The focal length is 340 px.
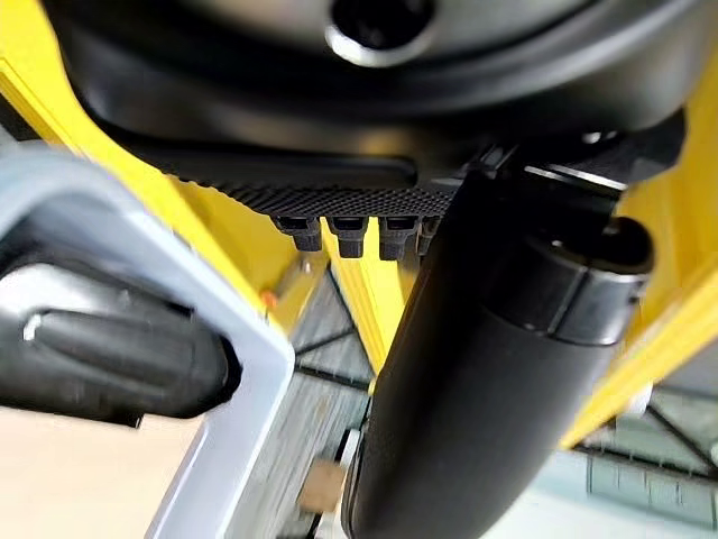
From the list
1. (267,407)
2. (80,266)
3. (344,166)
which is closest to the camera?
(344,166)

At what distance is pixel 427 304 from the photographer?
0.064 meters

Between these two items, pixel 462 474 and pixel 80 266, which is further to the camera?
pixel 80 266

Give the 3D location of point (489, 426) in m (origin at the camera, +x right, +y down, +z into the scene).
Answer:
(0.021, 0.026, 0.063)

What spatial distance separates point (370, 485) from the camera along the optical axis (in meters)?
0.084

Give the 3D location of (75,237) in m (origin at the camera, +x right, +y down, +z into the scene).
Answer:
(-0.253, -0.039, 0.291)

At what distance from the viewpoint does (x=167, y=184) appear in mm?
584

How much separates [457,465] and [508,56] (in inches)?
2.72

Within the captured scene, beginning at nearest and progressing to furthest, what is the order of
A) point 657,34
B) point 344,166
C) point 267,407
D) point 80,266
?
point 657,34
point 344,166
point 80,266
point 267,407

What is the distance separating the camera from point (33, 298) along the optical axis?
291mm

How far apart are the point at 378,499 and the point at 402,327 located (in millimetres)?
43

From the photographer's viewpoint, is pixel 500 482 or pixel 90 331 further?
pixel 90 331

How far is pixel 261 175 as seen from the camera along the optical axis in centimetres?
6.4

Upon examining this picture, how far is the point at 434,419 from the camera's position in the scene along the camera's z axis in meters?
0.066

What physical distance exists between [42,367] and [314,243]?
310mm

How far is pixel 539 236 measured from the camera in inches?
1.97

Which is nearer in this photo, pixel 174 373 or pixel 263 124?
pixel 263 124

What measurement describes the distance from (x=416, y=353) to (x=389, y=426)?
20mm

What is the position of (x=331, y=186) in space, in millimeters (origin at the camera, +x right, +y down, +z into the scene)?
(-9, -20, 72)

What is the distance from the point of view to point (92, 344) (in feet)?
1.076

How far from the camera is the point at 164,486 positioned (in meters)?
0.446

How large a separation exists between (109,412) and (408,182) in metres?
0.434

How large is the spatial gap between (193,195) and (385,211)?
2.136 ft
